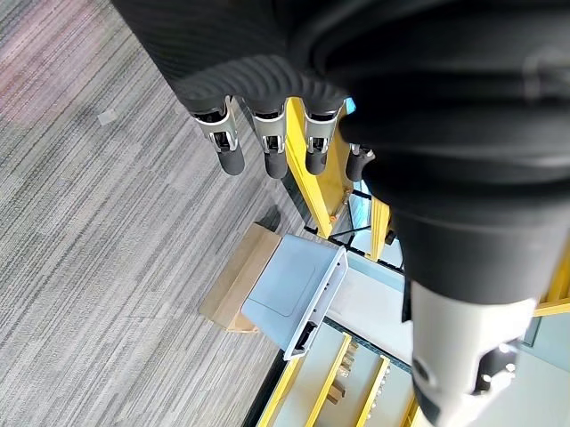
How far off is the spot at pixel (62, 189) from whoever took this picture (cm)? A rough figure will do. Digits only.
59
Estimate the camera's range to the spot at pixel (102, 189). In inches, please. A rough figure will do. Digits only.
26
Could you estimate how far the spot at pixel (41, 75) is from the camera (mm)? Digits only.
492
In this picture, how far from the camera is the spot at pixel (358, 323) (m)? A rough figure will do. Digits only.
2.33
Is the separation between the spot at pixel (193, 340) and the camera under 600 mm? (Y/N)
N.
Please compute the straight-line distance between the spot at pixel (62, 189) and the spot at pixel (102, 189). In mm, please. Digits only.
78
